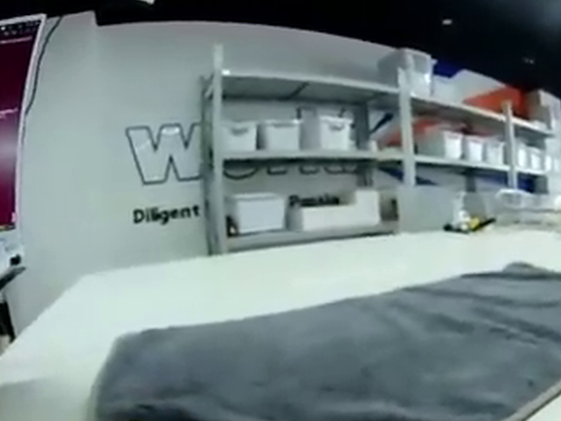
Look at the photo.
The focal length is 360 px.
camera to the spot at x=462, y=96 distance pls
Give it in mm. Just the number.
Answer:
4020
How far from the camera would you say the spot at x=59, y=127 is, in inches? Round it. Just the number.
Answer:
92
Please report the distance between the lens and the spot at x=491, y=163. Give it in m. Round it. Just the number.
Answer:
3.26
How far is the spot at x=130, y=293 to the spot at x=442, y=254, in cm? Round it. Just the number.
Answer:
75
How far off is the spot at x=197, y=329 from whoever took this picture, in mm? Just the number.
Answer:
415
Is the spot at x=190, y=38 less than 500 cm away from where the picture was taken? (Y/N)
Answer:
Y.
